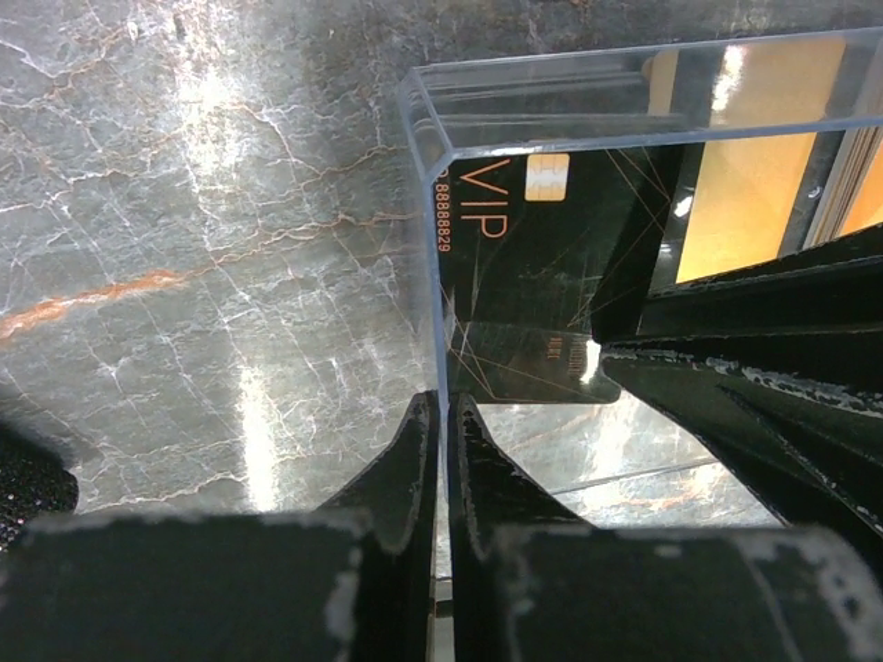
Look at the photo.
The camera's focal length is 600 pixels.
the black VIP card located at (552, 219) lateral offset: right by 0.026 m
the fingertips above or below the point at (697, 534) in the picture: above
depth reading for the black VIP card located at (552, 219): 0.143 m
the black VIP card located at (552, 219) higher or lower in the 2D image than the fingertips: higher
